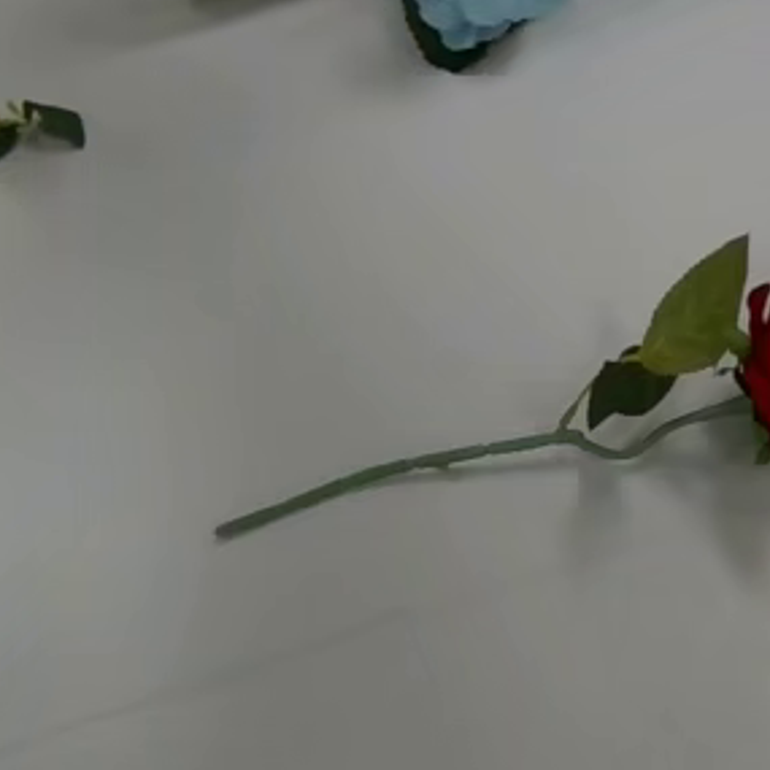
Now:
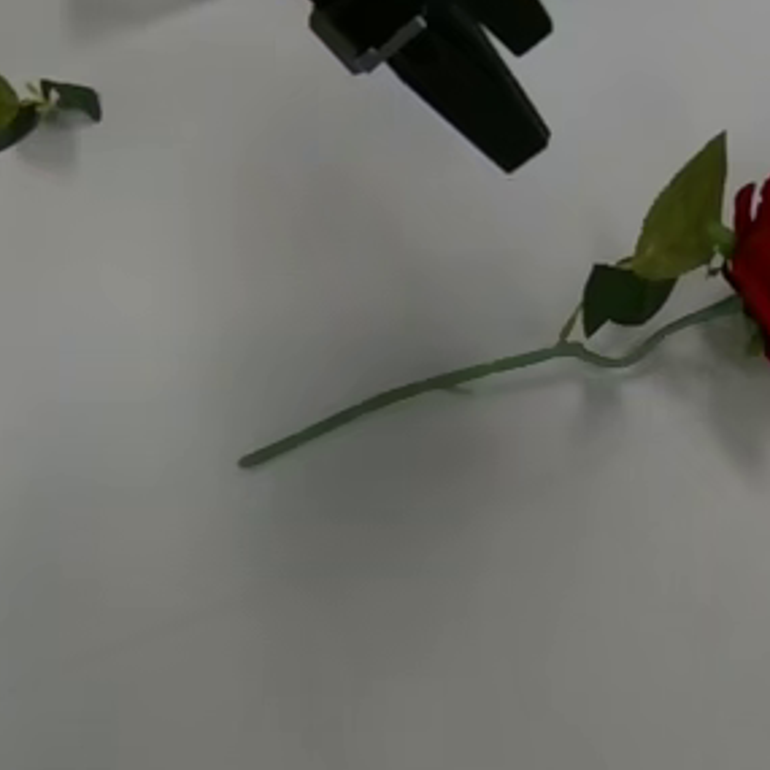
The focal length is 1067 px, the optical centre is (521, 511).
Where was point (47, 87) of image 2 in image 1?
[29, 108]
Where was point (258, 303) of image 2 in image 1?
[243, 359]
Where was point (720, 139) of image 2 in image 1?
[741, 241]
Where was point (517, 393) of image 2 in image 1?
[513, 477]
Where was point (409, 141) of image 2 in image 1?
[409, 199]
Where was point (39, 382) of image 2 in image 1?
[6, 426]
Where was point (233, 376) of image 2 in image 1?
[215, 436]
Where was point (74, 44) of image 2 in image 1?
[61, 64]
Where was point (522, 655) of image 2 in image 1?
[510, 761]
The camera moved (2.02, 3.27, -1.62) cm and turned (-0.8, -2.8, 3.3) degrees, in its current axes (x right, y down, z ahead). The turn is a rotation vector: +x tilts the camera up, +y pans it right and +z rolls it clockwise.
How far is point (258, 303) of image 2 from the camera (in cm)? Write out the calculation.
Match in image 1: (243, 359)
Lens distortion: small
Corrected for the turn = (243, 359) rotated by (0.8, 2.8, -3.3) degrees = (289, 360)
Disparity in y = 360 - 303 = 57 px
Pixels from centre = 360 - 511 = -151 px
Depth = (focal length * move down - pixels from centre * move ahead) / disparity = (1067 * 3.27 - (-151) * (-1.62)) / 57 = (3489.09 - 244.62) / 57 = 3244.47 / 57 = 56.9 cm
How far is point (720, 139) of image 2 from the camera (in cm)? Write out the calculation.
Match in image 1: (741, 241)
Lens distortion: small
Corrected for the turn = (741, 241) rotated by (0.8, 2.8, -3.3) degrees = (780, 208)
Disparity in y = 208 - 139 = 69 px
Pixels from centre = 208 - 511 = -303 px
Depth = (focal length * move down - pixels from centre * move ahead) / disparity = (1067 * 3.27 - (-303) * (-1.62)) / 69 = (3489.09 - 490.86) / 69 = 2998.23 / 69 = 43.5 cm
